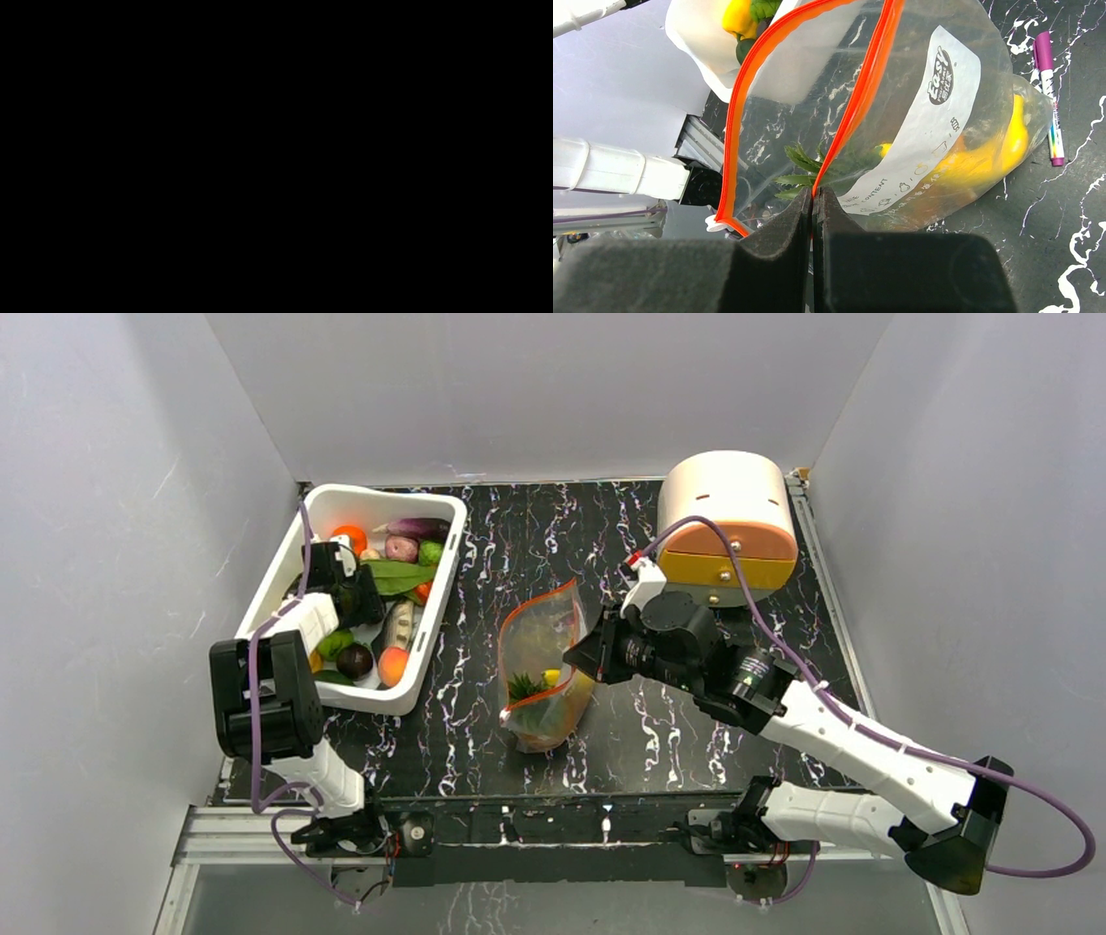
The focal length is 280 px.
Q: Before grasping the purple pen at (1047,78), does the gripper need to go left? (Y/N)
A: N
Q: How far ahead, along the approach direction, is the purple pen at (1047,78) from the gripper fingers in m? Leave out the unit.
A: 0.163
